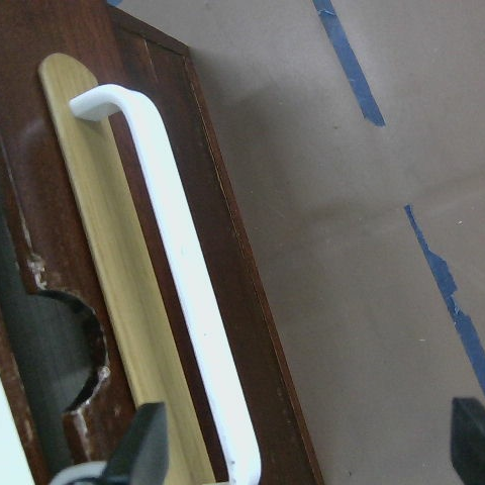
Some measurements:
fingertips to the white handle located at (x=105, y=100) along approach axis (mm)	24
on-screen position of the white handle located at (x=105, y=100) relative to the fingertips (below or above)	above
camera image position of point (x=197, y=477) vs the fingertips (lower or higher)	lower
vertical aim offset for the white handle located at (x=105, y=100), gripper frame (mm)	110 up
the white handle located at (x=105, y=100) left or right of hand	left
